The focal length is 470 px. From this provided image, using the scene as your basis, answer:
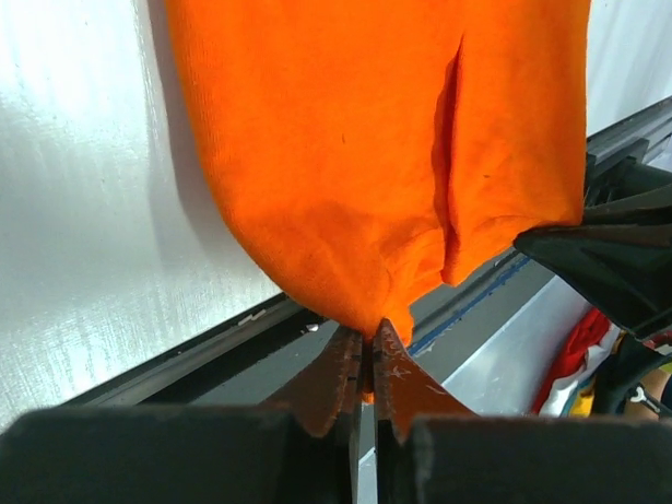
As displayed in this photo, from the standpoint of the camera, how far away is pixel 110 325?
124 millimetres

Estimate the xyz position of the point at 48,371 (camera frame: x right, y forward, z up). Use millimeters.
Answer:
(-69, 117, -29)

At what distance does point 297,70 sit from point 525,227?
0.541ft

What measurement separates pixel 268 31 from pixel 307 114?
0.026 meters

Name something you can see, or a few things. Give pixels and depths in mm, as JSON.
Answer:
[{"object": "cloth", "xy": [376, 157], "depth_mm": 168}]

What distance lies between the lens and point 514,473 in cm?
3.0

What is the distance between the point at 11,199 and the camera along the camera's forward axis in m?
0.095

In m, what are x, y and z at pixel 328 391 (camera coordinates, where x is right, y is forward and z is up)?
(-0.002, 0.083, -0.024)

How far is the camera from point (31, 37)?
0.286ft

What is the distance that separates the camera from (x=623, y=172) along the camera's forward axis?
439mm

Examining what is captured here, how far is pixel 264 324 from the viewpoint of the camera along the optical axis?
6.72 inches

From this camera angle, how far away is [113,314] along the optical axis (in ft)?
0.403

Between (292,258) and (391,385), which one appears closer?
(391,385)

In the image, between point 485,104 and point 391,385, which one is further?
point 485,104

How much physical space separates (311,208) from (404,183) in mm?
51

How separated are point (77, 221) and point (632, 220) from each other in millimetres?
246

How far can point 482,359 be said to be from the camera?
1.244 ft

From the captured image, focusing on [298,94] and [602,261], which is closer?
[298,94]
